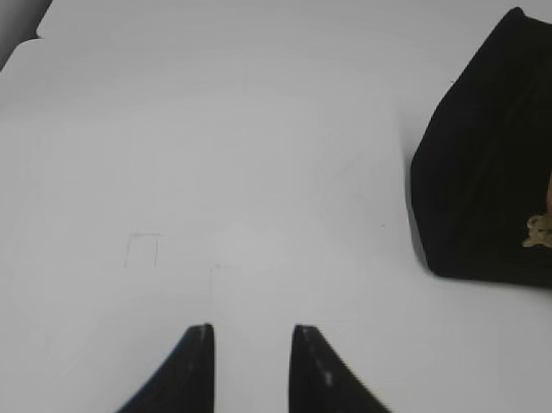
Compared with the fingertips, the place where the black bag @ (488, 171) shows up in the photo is higher.
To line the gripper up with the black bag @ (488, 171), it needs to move 16 cm to the right.
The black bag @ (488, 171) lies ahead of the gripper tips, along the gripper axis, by 24 cm.
